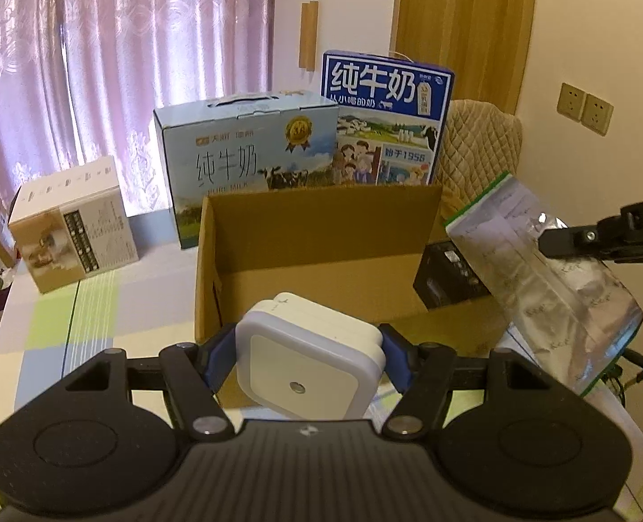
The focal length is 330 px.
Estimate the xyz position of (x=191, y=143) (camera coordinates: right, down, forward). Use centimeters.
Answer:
(-16.8, -15.2, 39.0)

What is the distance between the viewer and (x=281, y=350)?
120 millimetres

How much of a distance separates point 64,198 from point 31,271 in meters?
0.120

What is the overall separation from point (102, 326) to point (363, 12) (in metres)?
0.771

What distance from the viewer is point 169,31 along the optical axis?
94.2 cm

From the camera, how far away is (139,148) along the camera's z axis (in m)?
1.160

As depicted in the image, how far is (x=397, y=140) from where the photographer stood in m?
0.550

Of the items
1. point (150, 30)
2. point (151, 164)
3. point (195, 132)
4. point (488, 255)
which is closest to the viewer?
point (488, 255)

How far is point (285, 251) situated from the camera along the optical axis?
17.81 inches

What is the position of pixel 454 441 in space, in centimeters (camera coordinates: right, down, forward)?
(2.6, 3.5, 5.4)

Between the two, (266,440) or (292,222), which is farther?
(292,222)

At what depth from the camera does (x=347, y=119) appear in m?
0.538

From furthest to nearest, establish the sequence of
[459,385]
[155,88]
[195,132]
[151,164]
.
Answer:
[151,164], [155,88], [195,132], [459,385]

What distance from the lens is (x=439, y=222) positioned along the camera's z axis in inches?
18.30

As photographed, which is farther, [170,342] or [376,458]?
[170,342]

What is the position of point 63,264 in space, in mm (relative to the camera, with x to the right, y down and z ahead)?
(-367, 8, 372)

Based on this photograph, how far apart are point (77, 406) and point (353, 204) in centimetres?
40.1

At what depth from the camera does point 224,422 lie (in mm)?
61

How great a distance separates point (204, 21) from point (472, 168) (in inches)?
42.52

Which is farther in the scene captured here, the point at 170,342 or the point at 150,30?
the point at 150,30

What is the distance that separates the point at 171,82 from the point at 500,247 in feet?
4.343

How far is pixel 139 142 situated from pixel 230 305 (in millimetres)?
1101

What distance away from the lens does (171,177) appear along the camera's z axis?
0.404 metres
